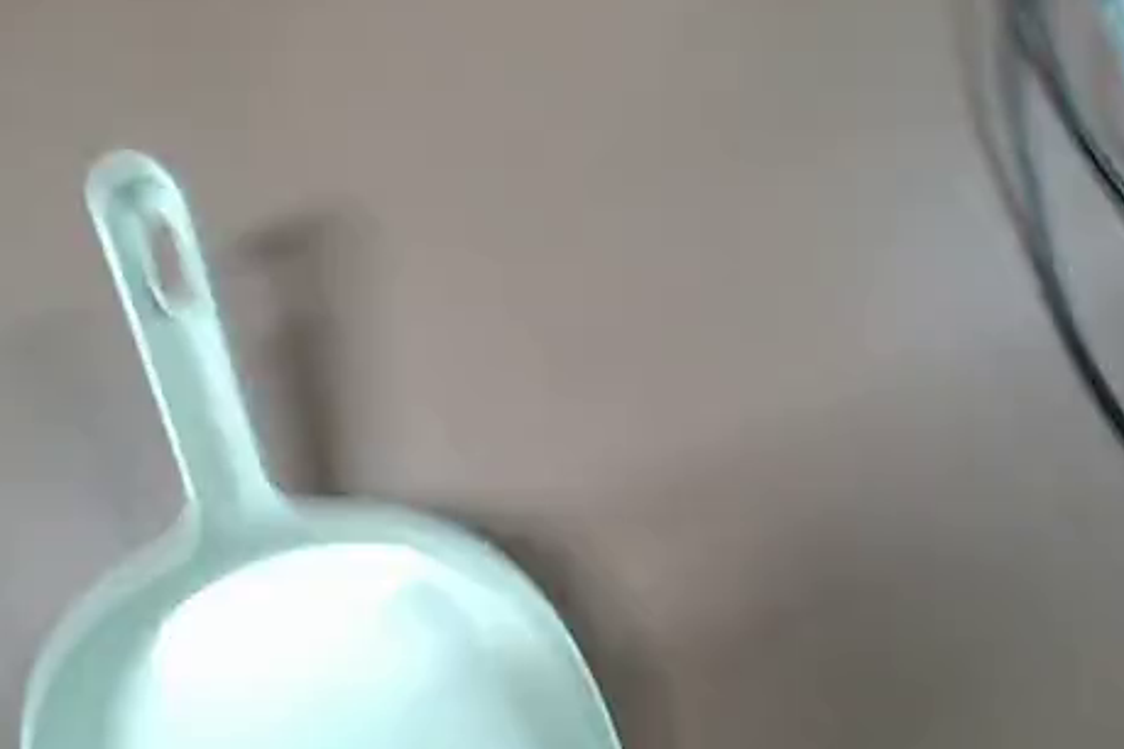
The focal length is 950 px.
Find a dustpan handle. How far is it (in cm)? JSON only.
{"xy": [143, 219], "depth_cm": 33.3}
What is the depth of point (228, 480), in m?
0.338
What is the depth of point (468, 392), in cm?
40.2
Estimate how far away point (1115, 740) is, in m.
0.399
